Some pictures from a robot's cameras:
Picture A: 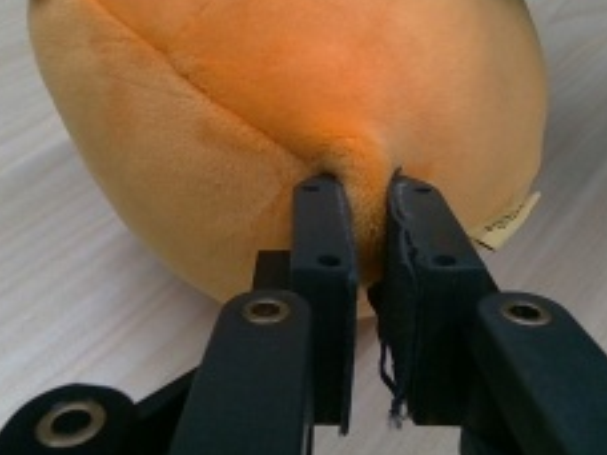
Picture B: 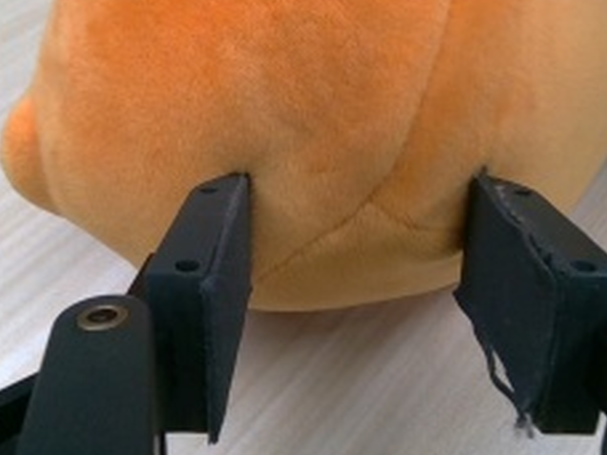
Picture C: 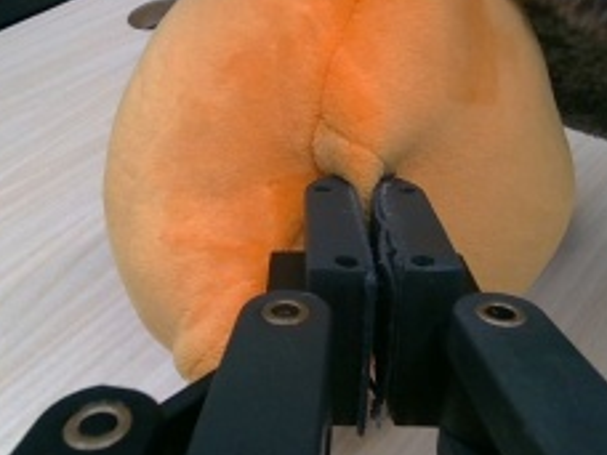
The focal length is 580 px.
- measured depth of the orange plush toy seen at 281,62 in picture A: 4 inches.
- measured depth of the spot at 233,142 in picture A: 4 inches.
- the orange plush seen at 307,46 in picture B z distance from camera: 4 inches.
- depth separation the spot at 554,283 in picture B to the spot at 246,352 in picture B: 3 inches.
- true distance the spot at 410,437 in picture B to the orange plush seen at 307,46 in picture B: 4 inches.
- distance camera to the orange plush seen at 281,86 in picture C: 4 inches.
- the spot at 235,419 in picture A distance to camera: 2 inches.
